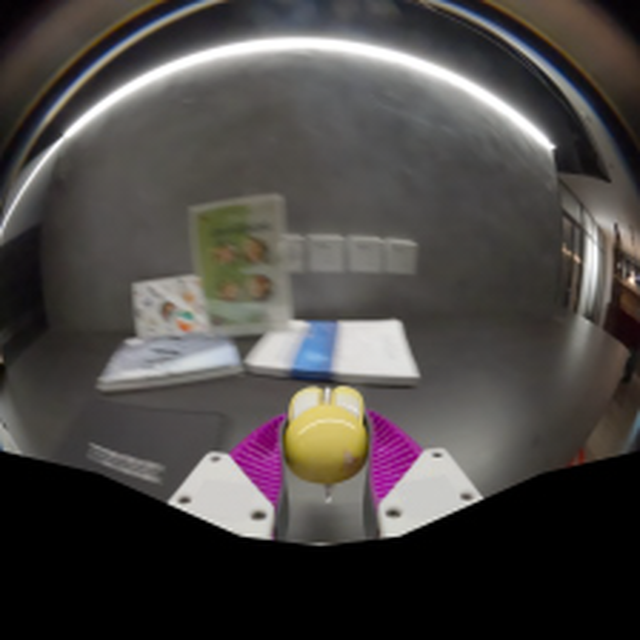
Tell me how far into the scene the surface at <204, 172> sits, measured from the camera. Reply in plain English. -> 50.6 cm or so.
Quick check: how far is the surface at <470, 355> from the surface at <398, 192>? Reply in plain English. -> 45.4 cm or so.
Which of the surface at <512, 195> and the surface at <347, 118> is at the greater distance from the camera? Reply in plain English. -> The farther one is the surface at <512, 195>.
